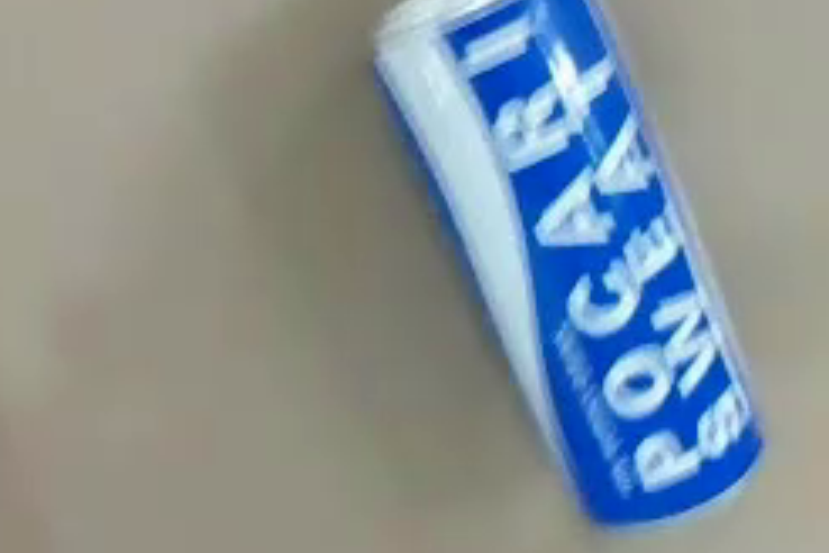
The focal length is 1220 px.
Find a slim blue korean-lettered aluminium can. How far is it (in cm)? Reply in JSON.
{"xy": [503, 72], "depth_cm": 25.0}
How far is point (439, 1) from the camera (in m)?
0.257
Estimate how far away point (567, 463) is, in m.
0.295
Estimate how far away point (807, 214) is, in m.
0.319
